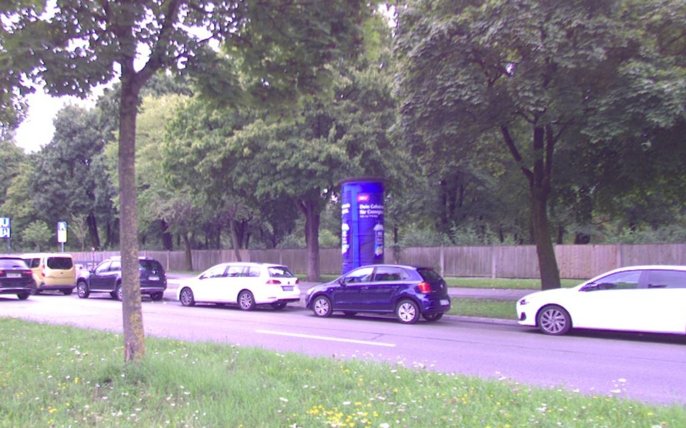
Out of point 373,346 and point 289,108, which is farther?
point 373,346

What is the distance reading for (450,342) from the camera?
35.8 feet

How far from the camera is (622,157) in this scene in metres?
21.5

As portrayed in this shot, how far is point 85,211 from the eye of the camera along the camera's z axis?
200 feet

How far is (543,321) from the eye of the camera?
42.6 ft

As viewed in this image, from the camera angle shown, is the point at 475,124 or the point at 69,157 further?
the point at 69,157

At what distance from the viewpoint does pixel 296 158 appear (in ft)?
75.1

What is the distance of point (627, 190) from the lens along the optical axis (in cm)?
2111

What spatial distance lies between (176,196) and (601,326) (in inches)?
1317

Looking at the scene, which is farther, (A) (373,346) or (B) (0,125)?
(B) (0,125)

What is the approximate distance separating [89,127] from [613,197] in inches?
2146

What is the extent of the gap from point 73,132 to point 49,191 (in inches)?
264

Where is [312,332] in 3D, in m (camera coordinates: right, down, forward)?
(-0.65, 2.36, 11.97)

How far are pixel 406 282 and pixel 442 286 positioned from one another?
2.98 ft

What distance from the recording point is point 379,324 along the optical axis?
14.6m

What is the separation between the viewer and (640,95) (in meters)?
12.3

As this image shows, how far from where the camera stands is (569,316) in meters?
12.8

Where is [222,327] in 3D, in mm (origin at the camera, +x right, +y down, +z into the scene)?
(-2665, 2435, 12664)

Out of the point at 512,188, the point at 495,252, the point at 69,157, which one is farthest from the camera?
the point at 69,157

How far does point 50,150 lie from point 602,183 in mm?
56953

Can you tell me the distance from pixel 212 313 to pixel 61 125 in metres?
52.3

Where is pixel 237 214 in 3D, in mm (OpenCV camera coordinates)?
(-7248, -9, 39628)

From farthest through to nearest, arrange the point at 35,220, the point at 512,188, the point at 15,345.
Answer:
1. the point at 35,220
2. the point at 512,188
3. the point at 15,345
